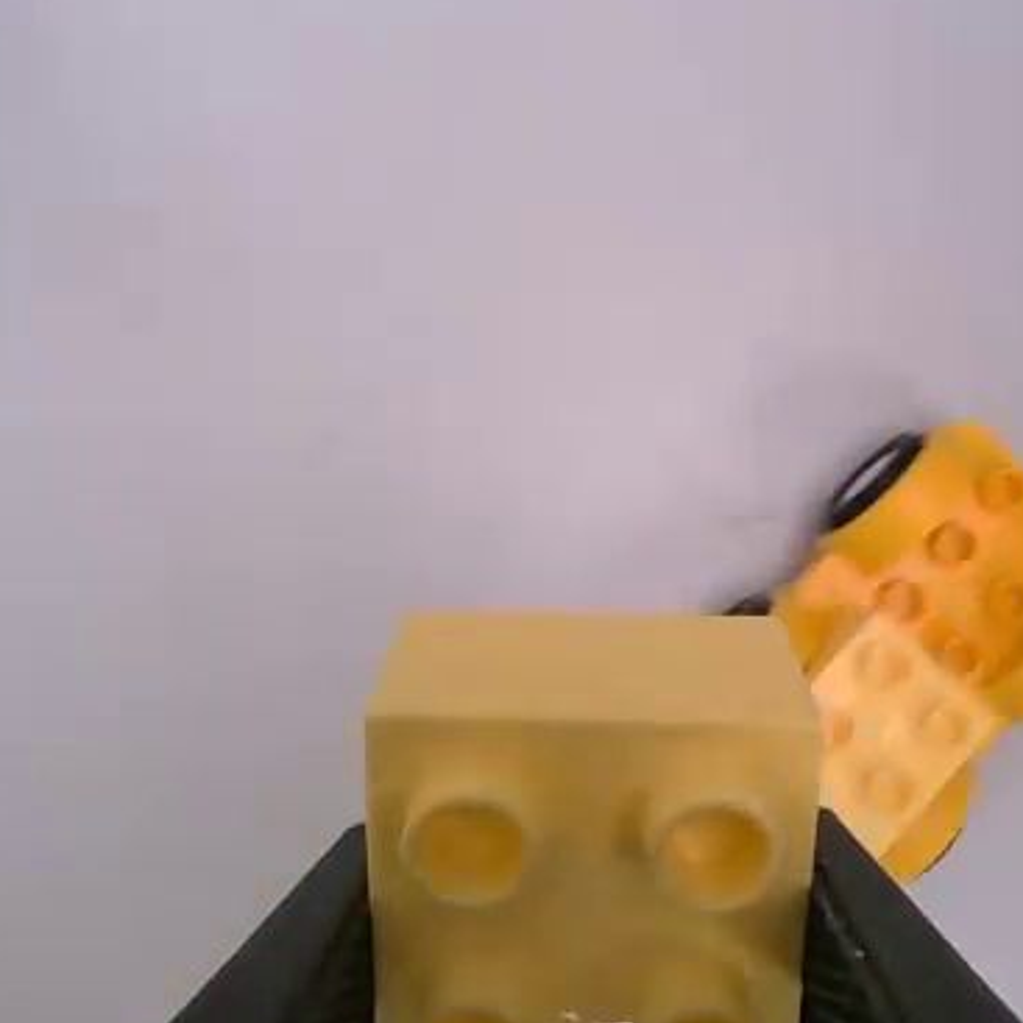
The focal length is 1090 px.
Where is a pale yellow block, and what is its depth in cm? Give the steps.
Location: (595, 784)
Endpoints: (372, 872), (809, 872)
Span in pixels = 809 - 372 = 437 px
Actual span ~ 3.2 cm
Distance from the camera = focal length * actual span / span in pixels = 1090 * 3.2 / 437 = 8.0 cm
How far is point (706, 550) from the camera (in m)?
0.241
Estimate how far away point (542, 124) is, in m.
0.247
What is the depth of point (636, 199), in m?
0.247
